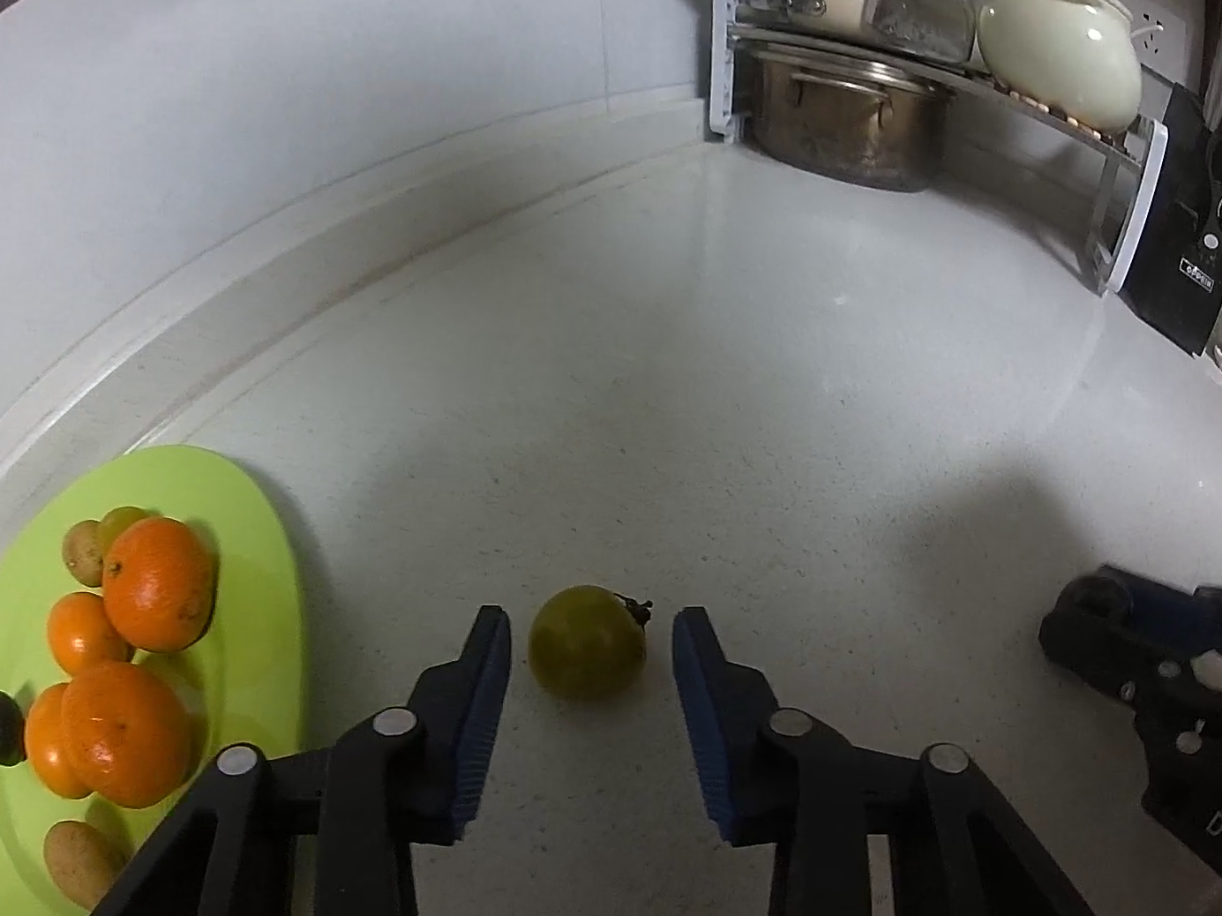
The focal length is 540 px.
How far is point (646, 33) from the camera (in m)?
0.332
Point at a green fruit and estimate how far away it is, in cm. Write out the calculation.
Position in the image: (585, 639)
Edges: (529, 636), (645, 648)
Span in pixels = √((645 - 529)² + (648 - 636)²) = 117 px
True span ≈ 2.6 cm
Depth = focal length · true span / span in pixels = 540 · 2.6 / 117 = 12.0 cm
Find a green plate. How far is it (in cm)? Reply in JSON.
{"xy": [242, 679], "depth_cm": 11.8}
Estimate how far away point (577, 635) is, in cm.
11.6
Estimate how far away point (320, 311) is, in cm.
26.1
